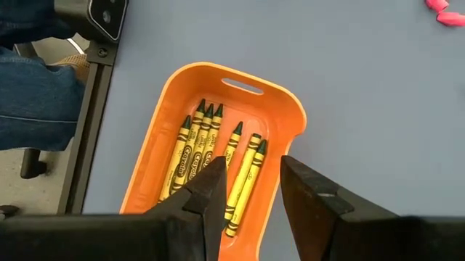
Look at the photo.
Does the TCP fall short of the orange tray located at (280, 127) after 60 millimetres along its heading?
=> Yes.
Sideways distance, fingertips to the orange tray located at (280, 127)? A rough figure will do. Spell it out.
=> Thirty-one millimetres right.
